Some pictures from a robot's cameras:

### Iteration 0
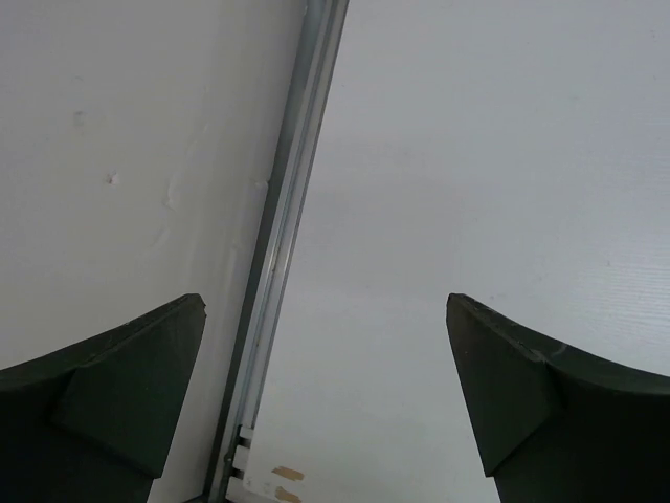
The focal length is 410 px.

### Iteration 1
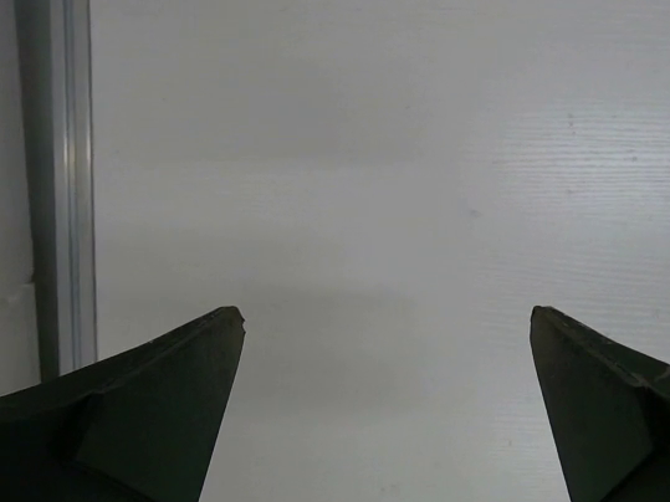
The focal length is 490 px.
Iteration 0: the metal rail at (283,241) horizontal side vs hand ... left

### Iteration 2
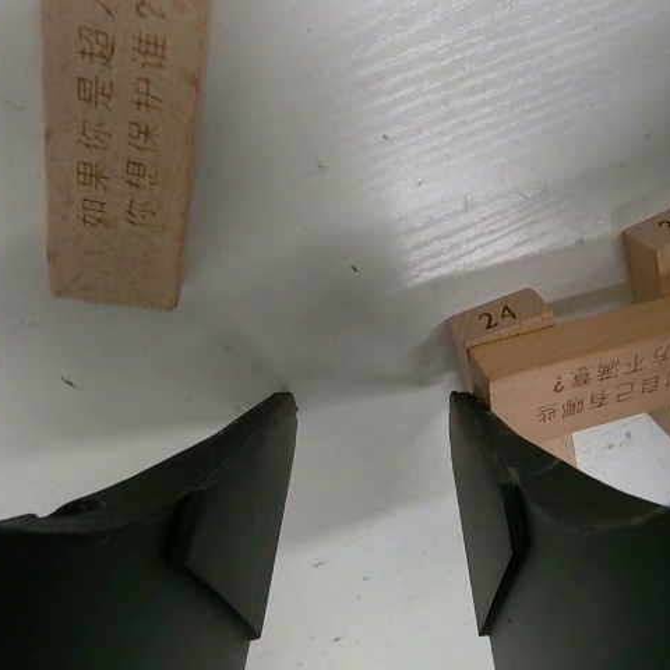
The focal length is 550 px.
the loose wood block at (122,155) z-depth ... 4 in
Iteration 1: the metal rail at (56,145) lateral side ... left
